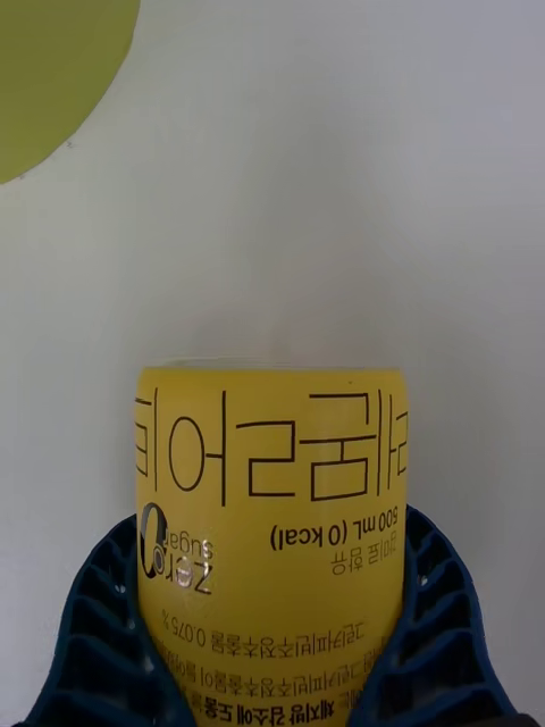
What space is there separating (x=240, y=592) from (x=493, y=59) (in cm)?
17.0

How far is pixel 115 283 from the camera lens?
0.523ft

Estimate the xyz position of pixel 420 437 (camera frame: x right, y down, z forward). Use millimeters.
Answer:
(48, 22, 140)

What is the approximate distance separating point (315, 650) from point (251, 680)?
0.043ft

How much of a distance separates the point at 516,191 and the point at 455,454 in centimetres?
8.5

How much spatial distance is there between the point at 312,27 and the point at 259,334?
10.7cm

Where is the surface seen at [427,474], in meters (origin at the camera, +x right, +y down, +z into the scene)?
(0.050, 0.034, 0.140)

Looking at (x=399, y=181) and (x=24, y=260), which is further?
(x=24, y=260)

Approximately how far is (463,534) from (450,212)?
0.332 feet

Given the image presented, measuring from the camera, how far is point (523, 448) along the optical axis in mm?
135

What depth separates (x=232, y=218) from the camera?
15.3 cm

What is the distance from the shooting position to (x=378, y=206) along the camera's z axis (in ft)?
0.48

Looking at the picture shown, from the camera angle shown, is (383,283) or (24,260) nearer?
(383,283)

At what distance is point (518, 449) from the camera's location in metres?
0.14

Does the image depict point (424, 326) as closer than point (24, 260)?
Yes

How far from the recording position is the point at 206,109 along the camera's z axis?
156mm

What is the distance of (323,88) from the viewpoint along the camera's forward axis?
150 mm

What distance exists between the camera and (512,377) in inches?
5.38

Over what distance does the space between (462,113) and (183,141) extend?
0.09m

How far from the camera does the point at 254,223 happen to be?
15.2cm

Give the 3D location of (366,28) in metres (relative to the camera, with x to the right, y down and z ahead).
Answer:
(0.033, -0.114, 0.148)
